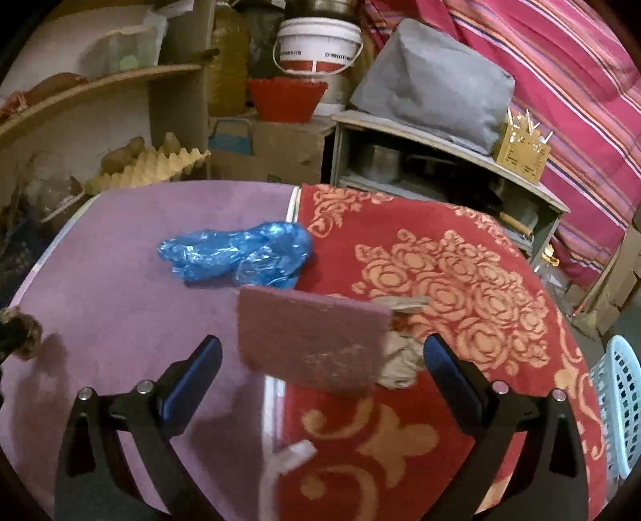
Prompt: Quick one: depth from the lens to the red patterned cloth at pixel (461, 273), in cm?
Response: 23.5cm

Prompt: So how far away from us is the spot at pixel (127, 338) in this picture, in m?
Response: 0.137m

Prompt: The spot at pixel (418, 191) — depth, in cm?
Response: 74.0cm

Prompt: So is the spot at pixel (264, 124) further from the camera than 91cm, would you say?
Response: no

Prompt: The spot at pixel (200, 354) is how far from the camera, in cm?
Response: 8.7cm

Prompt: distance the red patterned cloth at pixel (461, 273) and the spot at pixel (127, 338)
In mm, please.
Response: 315mm

